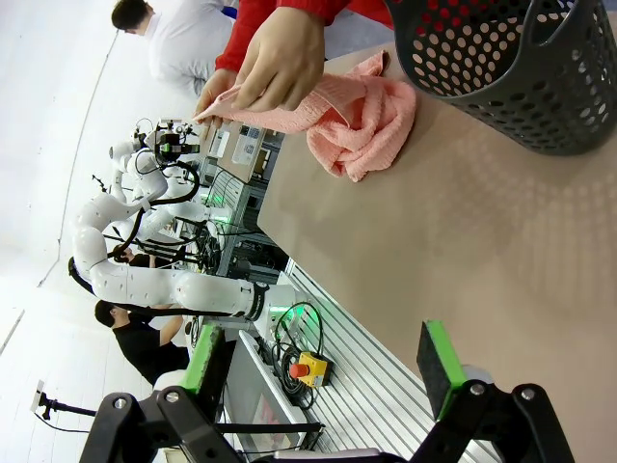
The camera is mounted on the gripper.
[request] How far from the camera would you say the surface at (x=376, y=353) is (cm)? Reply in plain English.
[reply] In camera coordinates, the surface at (x=376, y=353) has a depth of 76.3 centimetres.
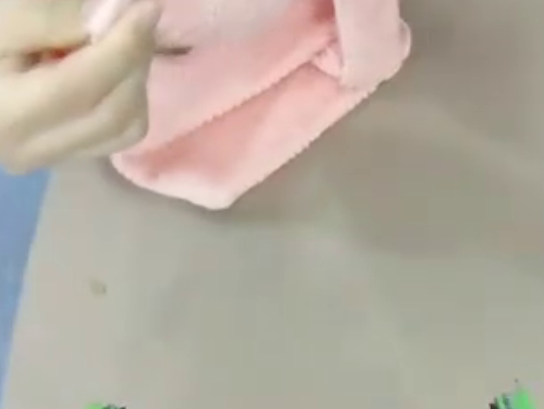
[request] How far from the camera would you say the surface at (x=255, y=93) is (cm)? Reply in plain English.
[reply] In camera coordinates, the surface at (x=255, y=93) has a depth of 59.4 centimetres.
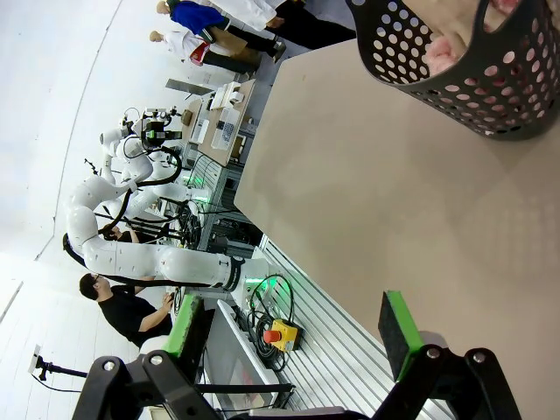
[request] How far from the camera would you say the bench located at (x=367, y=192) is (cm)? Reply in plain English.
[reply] In camera coordinates, the bench located at (x=367, y=192) has a depth of 58.5 centimetres.
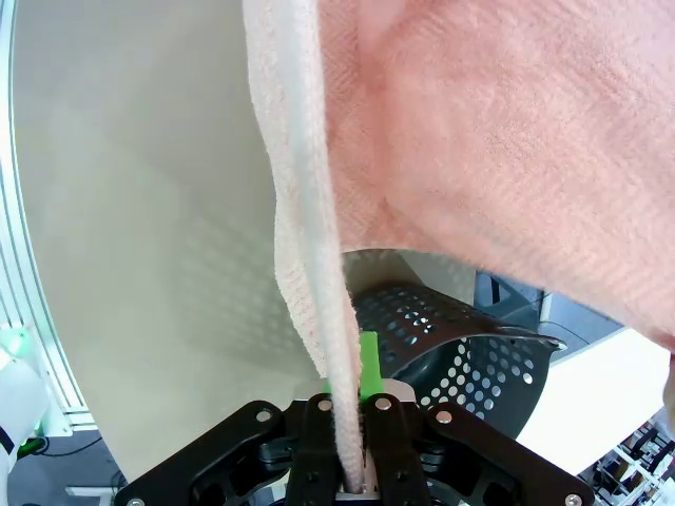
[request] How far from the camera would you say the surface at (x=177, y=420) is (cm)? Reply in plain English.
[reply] In camera coordinates, the surface at (x=177, y=420) has a depth of 48.0 centimetres.
